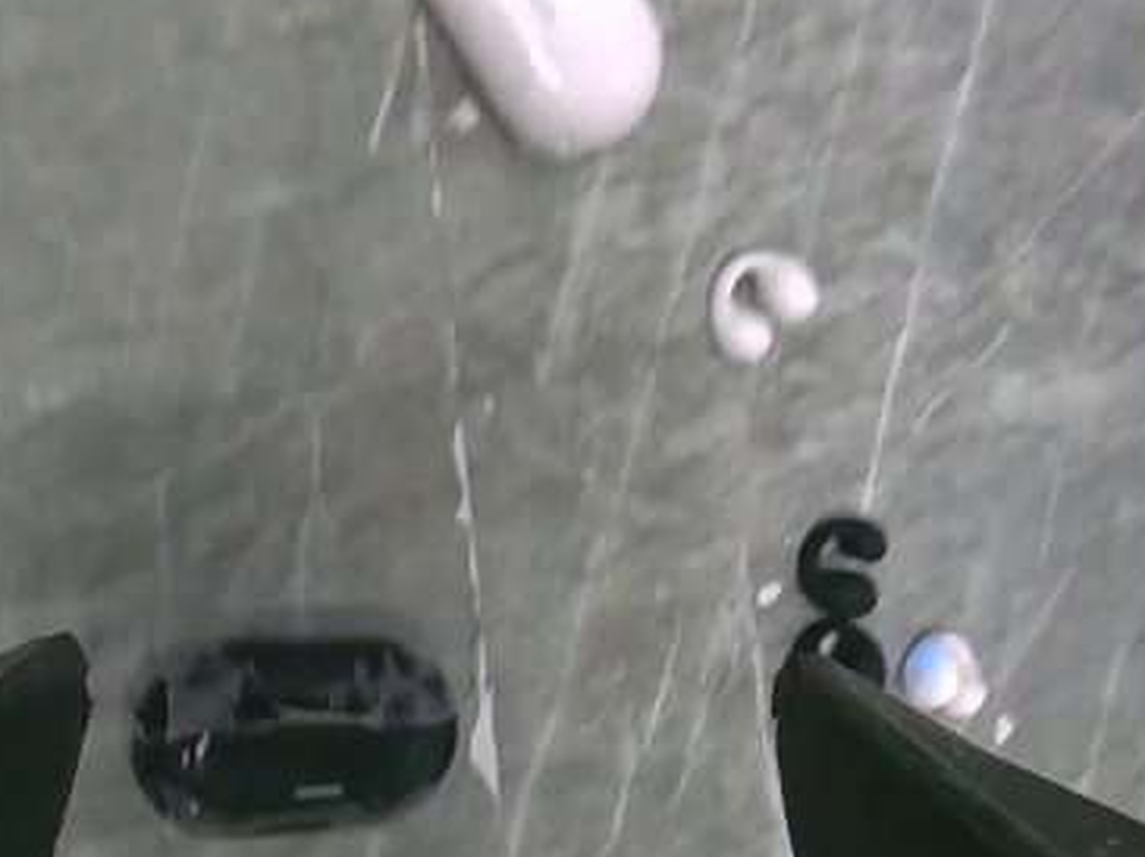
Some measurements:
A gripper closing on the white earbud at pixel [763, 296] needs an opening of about 2.7 centimetres.
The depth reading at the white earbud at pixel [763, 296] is 29.5 centimetres.
